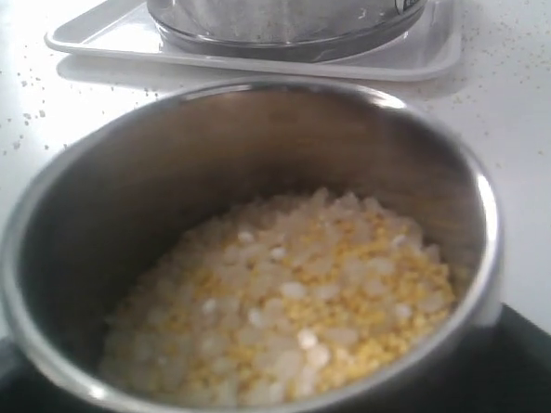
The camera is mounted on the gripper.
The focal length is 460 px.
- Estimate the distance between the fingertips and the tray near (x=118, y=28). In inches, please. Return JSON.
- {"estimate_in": 11.7}
